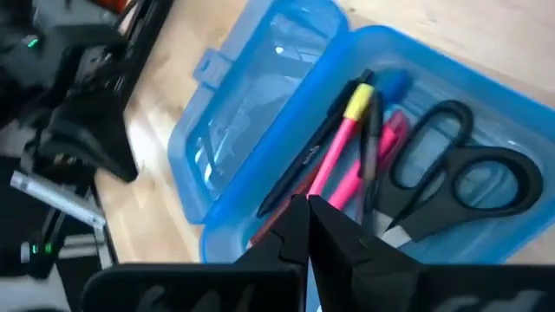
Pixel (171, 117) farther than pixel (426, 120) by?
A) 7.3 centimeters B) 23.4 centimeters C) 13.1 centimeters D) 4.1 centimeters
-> B)
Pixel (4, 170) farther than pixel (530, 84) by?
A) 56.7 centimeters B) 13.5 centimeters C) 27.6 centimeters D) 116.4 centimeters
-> C)
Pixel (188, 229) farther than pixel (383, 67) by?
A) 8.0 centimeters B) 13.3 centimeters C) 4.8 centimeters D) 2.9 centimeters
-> B)
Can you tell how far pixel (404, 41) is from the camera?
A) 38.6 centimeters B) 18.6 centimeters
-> B)
